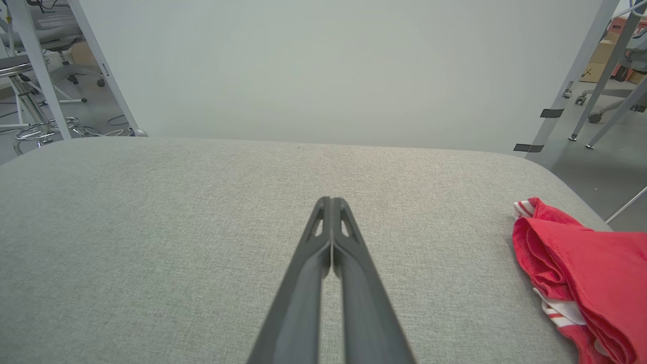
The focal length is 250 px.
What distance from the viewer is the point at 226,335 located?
0.683ft

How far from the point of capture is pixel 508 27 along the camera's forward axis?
47.3 centimetres

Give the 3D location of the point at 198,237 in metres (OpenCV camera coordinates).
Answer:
(-0.143, 0.066, 0.286)

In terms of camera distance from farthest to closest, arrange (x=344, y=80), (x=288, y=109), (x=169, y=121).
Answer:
(x=169, y=121) → (x=288, y=109) → (x=344, y=80)

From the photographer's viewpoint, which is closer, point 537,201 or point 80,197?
point 537,201

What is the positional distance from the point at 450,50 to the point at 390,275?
0.504 m

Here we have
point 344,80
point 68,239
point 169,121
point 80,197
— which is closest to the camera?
point 68,239

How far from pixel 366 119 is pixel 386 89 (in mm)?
92

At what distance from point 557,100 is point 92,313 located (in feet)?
2.826

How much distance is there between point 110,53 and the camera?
68.1cm

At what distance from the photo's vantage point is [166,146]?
1.582 feet

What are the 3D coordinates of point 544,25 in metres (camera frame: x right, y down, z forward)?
(0.430, -0.303, 0.458)

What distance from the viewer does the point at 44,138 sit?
4.044 ft

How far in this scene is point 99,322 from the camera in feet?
0.709

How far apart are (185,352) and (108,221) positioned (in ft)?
0.704

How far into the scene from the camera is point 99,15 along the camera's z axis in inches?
24.28

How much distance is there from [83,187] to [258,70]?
0.441 m

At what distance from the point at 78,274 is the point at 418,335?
344mm

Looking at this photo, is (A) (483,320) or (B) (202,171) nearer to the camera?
(A) (483,320)

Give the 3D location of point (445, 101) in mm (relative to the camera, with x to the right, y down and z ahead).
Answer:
(293, -188, 588)

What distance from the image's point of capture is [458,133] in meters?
0.629

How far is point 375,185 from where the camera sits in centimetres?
36.4

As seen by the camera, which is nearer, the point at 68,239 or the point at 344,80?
the point at 68,239
